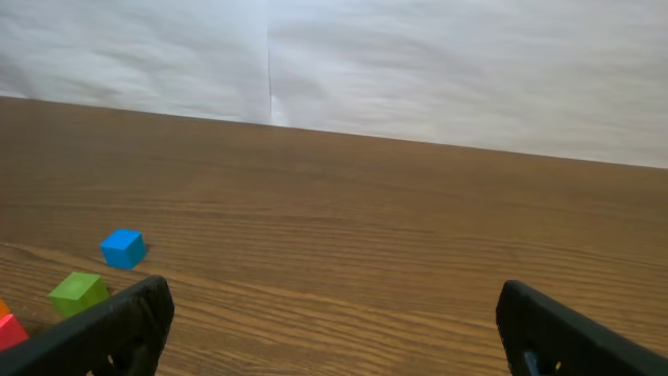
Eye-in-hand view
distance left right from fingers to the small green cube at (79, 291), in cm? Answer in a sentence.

The side-to-side move that centers the gripper on the small green cube at (79, 291) is 20.5 cm to the left.

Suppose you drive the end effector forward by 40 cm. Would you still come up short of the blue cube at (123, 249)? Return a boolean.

false

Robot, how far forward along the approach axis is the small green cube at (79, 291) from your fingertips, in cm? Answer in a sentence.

For the fingertips to be even with the small green cube at (79, 291), the arm must advance 12.4 cm.

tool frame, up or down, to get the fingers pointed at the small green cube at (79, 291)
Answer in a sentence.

For pointing at the small green cube at (79, 291), the required vertical shift in the gripper's frame is down.

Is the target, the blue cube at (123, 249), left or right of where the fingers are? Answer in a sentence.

With the gripper as reference, the blue cube at (123, 249) sits to the left.

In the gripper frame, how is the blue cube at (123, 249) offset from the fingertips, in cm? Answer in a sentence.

Measured from the fingertips in gripper coordinates, the blue cube at (123, 249) lies 20.0 cm to the left, 12.5 cm down and 17.9 cm forward.

